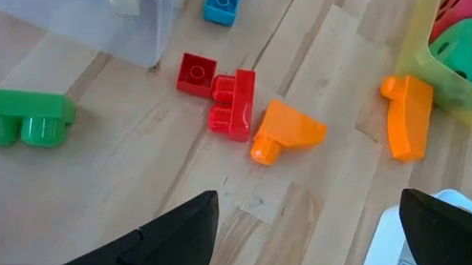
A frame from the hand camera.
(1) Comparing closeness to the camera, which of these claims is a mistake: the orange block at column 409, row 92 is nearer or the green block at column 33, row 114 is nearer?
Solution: the orange block is nearer
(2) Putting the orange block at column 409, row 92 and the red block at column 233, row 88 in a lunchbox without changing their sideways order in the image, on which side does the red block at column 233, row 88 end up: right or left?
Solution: left
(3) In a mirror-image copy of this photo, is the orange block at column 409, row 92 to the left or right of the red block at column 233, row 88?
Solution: left
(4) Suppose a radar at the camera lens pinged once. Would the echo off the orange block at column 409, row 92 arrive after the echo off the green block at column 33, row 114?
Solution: yes
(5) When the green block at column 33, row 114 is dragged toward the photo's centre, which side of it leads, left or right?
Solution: right
